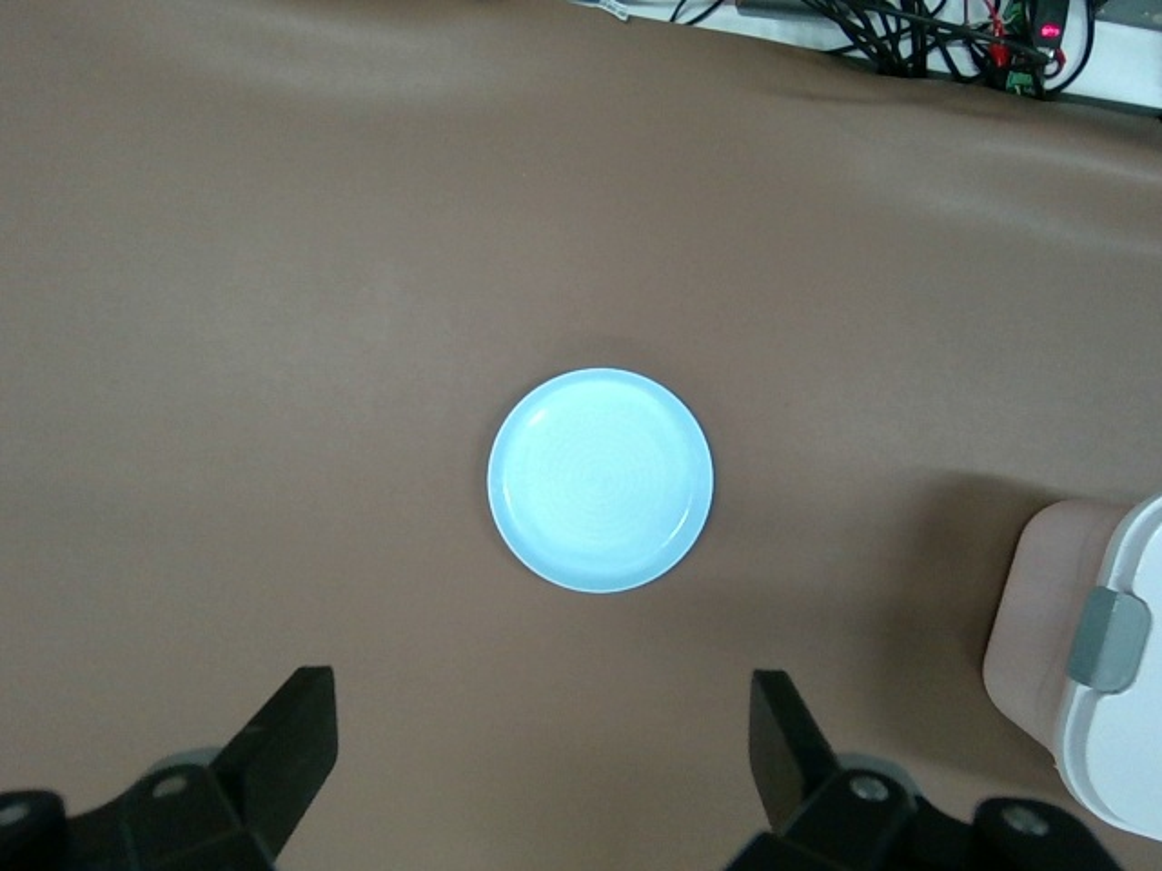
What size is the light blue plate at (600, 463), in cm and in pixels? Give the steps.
True span: about 18.6 cm
Opposite edges: (600, 369), (600, 592)
Span in pixels = 592 - 369 = 223 px
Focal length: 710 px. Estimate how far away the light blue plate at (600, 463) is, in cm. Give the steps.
Distance from the camera = focal length * true span / span in pixels = 710 * 18.6 / 223 = 59.2 cm
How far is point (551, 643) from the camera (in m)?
0.602
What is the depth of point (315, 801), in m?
0.600
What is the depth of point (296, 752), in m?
0.131
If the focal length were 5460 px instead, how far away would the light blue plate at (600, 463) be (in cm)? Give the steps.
Distance from the camera = focal length * true span / span in pixels = 5460 * 18.6 / 223 = 455.4 cm
